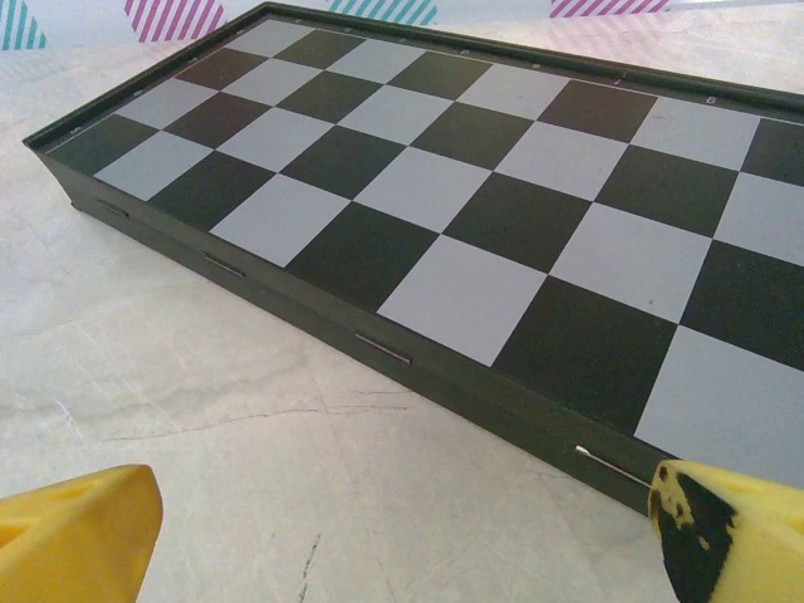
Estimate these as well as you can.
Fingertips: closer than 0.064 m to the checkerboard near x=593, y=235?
No.
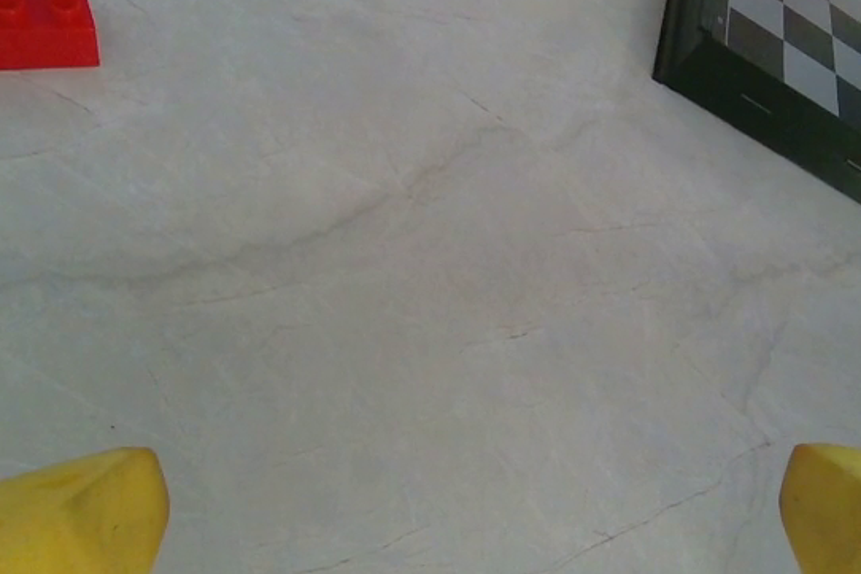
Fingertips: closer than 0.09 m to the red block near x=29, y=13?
No.
